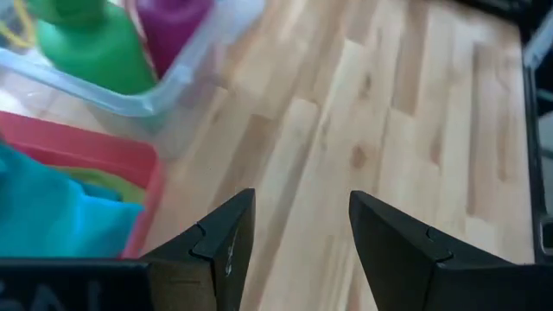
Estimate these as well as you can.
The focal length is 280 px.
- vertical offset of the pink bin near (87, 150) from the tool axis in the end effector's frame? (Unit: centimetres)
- 3.7 centimetres down
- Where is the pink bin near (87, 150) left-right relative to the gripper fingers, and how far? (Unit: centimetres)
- 21.0 centimetres left
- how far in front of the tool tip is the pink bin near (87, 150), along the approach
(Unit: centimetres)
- approx. 17.8 centimetres
